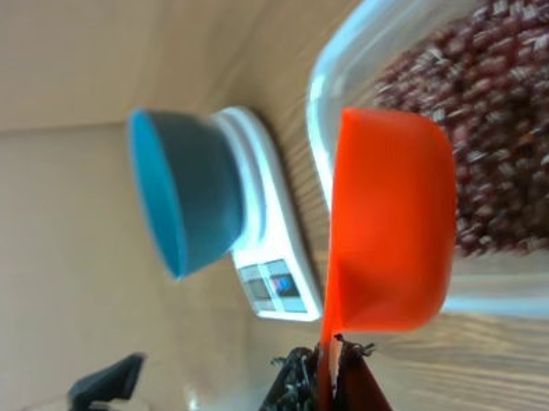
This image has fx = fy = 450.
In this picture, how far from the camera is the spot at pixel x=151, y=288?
117.8 cm

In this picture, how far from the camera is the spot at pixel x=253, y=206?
41.1 cm

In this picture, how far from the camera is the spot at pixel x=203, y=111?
60.5 cm

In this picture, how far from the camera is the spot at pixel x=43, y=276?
108.2 cm

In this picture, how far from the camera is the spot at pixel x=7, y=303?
104.7 cm

